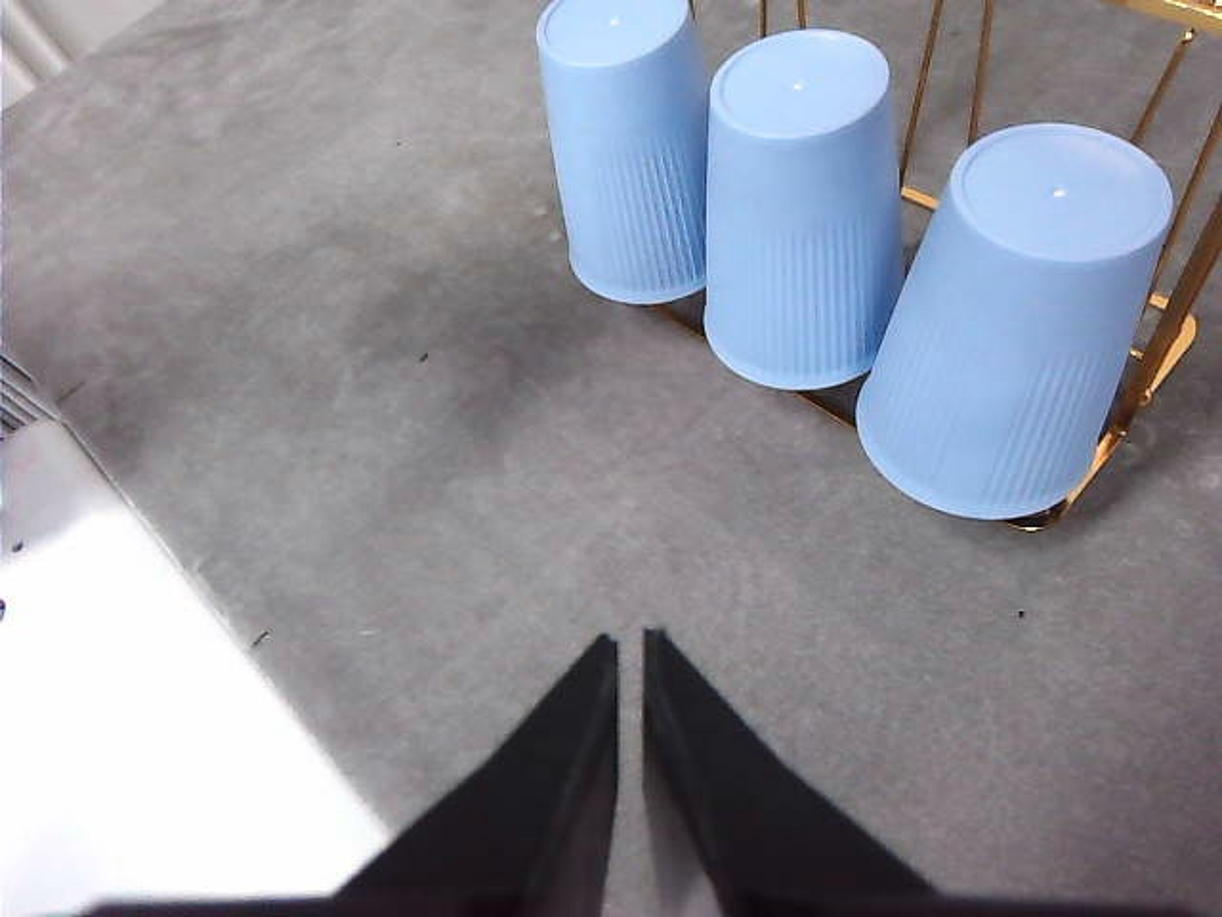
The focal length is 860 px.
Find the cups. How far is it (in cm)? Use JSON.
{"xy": [797, 203], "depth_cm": 27.4}
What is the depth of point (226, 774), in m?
0.352
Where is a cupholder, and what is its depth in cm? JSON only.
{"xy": [1158, 354], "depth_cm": 30.4}
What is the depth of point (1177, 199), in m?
0.398
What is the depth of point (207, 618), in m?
0.393
